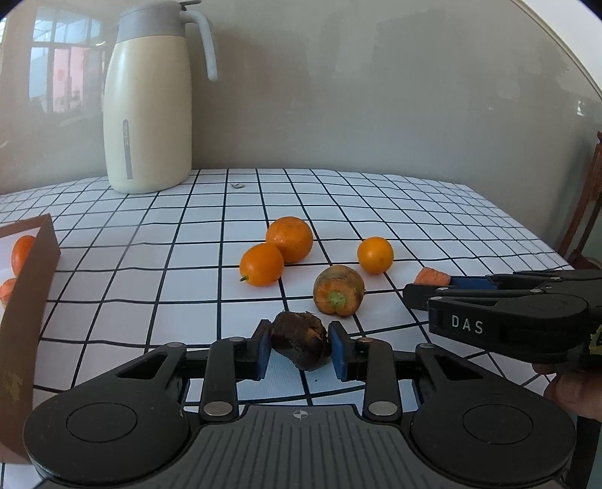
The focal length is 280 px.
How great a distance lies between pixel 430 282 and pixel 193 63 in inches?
17.02

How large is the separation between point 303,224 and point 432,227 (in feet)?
0.67

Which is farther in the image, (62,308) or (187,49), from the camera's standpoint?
(187,49)

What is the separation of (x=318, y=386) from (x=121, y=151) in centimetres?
35.1

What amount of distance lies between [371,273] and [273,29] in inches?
16.08

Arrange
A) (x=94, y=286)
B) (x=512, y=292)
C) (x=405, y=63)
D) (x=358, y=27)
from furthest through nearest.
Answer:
(x=405, y=63)
(x=358, y=27)
(x=94, y=286)
(x=512, y=292)

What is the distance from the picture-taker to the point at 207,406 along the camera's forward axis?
0.06 meters

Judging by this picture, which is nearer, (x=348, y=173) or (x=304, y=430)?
(x=304, y=430)

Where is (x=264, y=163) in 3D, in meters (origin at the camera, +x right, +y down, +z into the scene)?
(-0.063, -0.169, 0.470)

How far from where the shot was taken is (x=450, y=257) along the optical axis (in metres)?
0.28

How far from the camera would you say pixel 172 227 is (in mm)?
273

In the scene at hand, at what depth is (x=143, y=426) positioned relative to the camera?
0.159 feet

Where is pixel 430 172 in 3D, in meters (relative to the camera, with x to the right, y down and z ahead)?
(0.281, -0.190, 0.544)

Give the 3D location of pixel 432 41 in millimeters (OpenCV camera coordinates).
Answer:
(255, -423, 378)

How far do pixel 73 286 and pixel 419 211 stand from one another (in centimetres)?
42.7

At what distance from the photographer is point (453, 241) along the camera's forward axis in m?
0.32

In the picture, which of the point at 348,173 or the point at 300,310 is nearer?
the point at 300,310

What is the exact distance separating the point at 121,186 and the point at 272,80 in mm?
285

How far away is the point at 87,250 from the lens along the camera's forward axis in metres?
0.22

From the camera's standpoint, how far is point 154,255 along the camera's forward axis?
9.10 inches

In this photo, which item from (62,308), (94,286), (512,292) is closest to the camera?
(512,292)

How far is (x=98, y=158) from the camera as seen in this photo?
38.6 centimetres

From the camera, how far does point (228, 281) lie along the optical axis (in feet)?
0.70
